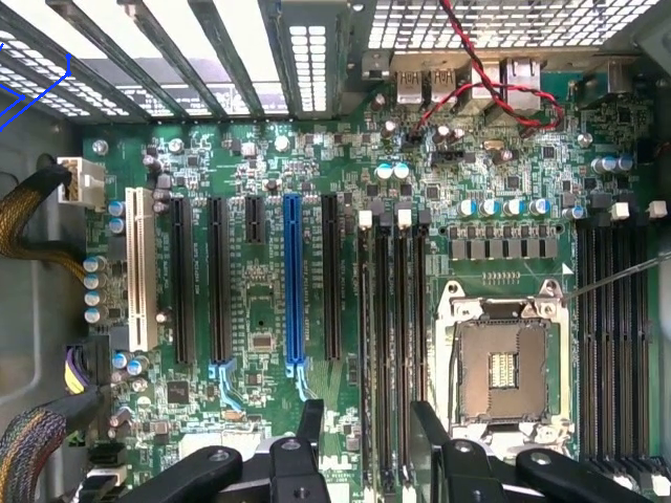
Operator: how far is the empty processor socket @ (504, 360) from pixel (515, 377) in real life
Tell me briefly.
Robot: The vector from pixel (515, 377) to the empty processor socket @ (504, 360) has a length of 1.2 cm.
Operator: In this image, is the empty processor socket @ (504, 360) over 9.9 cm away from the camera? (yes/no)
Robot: Yes.
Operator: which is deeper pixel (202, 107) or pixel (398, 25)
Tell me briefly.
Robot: Depth comparison of pixel (202, 107) and pixel (398, 25): the farther is pixel (202, 107).
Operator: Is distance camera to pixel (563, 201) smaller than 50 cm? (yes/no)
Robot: Yes.
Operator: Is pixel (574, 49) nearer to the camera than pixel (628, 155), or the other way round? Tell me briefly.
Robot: Between pixel (574, 49) and pixel (628, 155), the nearer to the camera turns out to be pixel (574, 49).
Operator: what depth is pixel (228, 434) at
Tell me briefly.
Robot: The camera sees pixel (228, 434) at a depth of 22.9 cm.
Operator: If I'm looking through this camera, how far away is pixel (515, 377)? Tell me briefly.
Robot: Looking through the camera, pixel (515, 377) is about 23.2 cm away.
